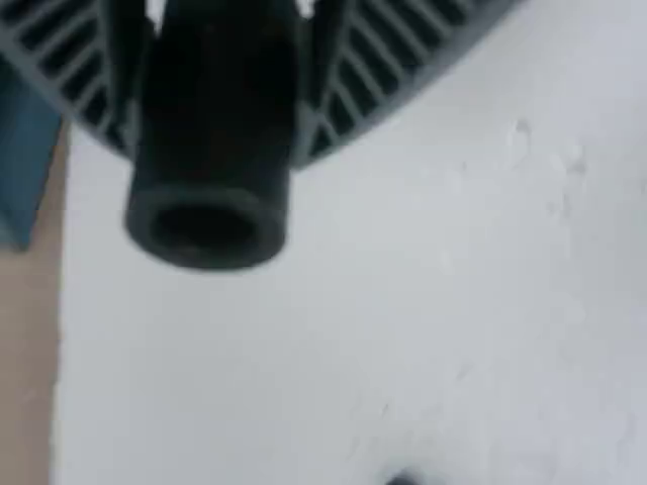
(1) How far does the spot at pixel (188,443) lie from the point of view of this shot? Answer in cm. Just the number.
Solution: 25.2
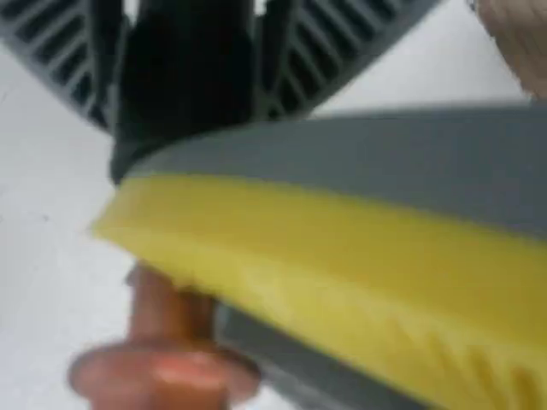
(2) How far does the spot at pixel (12,359) lie from the point of view of this shot? Answer in cm. Just the number.
Solution: 21.6
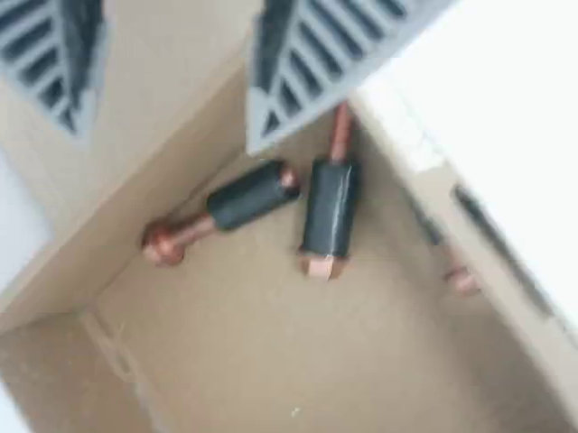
(3) How far does the black sleeve at (245,194) lie from the point of view of this shot? Answer in cm. Just the number.
Solution: 21.0
